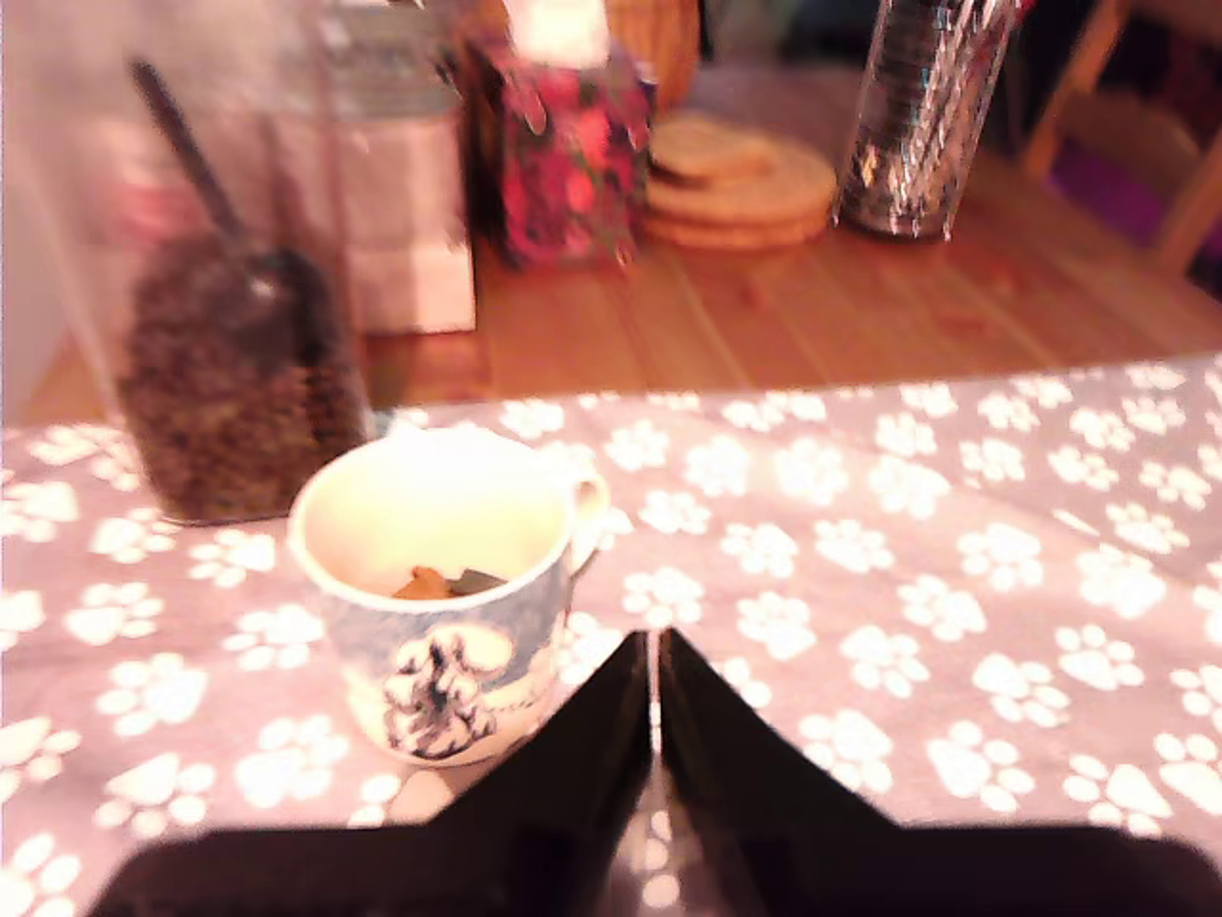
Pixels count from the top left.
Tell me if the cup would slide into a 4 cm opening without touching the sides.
no

